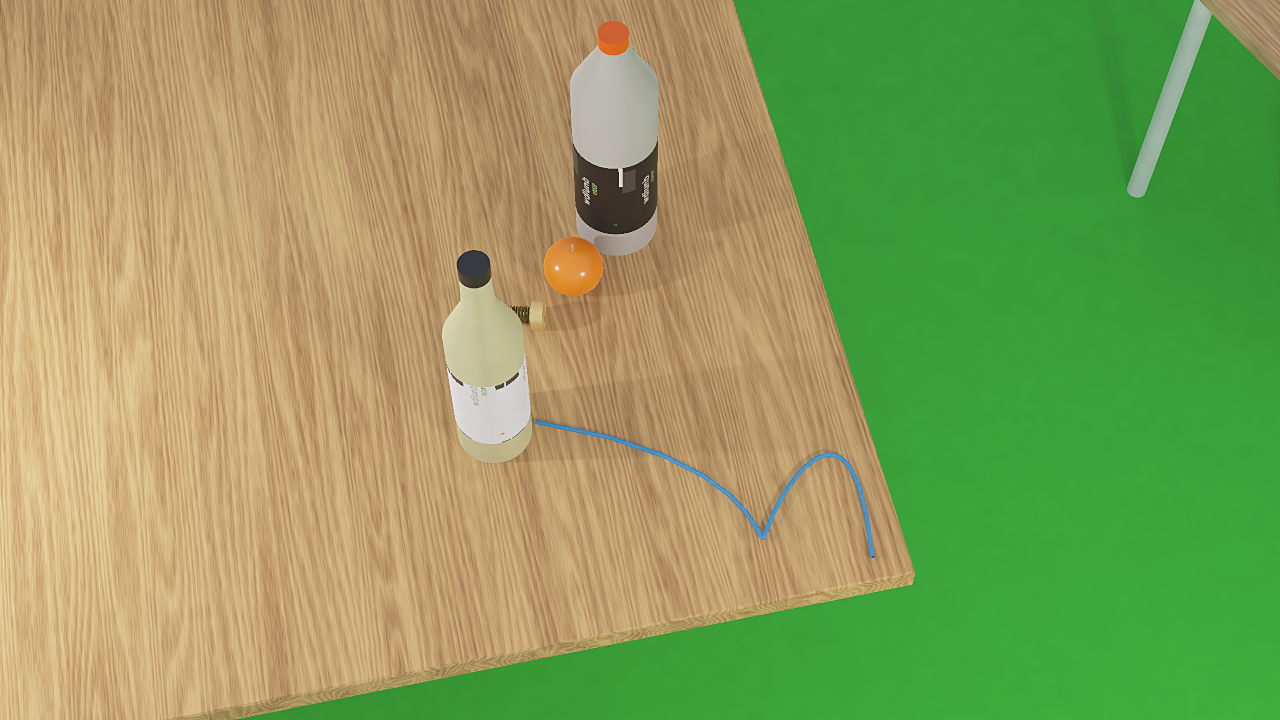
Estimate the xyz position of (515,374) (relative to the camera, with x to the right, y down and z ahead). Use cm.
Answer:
(-11.8, 1.4, 183.1)

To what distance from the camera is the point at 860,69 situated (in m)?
3.04

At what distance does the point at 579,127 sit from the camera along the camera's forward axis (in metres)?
1.92

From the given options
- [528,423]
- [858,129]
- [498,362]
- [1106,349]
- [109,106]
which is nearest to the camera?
[498,362]

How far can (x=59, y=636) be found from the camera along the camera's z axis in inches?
72.92

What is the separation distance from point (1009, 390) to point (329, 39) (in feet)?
3.59

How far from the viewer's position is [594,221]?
2040mm

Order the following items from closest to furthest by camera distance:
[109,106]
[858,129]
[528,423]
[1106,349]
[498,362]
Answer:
1. [498,362]
2. [528,423]
3. [109,106]
4. [1106,349]
5. [858,129]

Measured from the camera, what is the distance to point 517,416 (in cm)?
189.4

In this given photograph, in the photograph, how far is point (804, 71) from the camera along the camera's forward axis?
119.75 inches

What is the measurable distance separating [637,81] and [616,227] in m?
0.21

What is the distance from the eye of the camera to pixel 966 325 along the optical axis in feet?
9.16

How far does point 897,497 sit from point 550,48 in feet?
2.71

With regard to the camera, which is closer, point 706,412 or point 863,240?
point 706,412

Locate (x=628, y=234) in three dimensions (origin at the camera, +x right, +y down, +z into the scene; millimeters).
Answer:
(-12, -134, 2053)

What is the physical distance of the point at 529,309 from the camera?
2.02 metres

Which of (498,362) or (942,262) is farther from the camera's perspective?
(942,262)

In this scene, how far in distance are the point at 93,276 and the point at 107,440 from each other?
8.11 inches

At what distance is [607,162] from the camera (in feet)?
6.38

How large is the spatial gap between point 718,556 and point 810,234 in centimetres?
106.7

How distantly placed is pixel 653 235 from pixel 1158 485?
3.109ft

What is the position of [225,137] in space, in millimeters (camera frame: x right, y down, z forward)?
(-466, -250, 2168)
